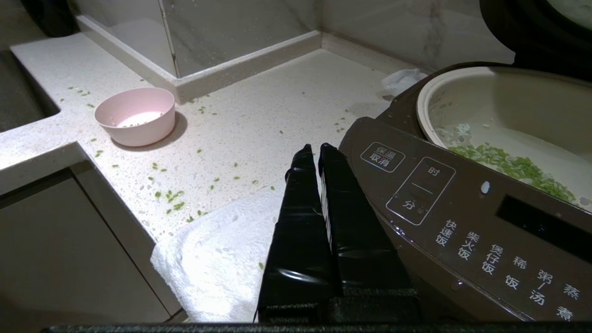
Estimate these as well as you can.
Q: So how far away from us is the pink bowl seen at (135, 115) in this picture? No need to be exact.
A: 19 inches
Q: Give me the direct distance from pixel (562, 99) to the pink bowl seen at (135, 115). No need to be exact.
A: 22 inches
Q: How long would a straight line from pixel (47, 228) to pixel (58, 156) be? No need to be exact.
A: 6 inches
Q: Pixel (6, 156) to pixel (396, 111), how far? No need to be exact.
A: 22 inches
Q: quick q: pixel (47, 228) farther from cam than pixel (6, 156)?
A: yes
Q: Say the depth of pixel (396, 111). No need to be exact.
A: 10 inches
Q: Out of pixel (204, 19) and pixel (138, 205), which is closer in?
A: pixel (138, 205)
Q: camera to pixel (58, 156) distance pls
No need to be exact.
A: 18 inches
